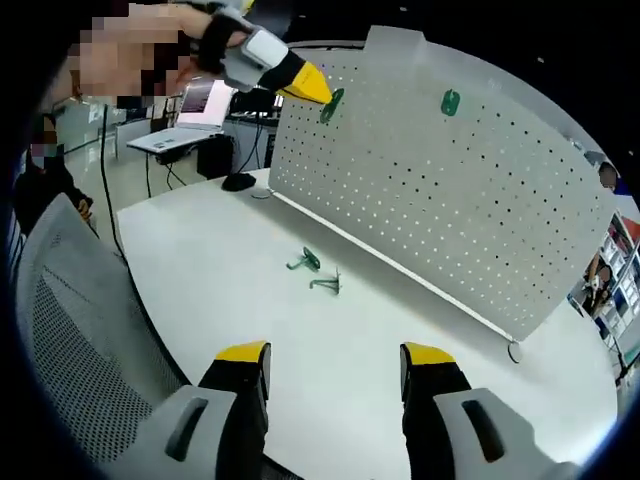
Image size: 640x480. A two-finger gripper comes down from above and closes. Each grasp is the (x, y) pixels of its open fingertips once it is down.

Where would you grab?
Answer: [[297, 248], [325, 276]]

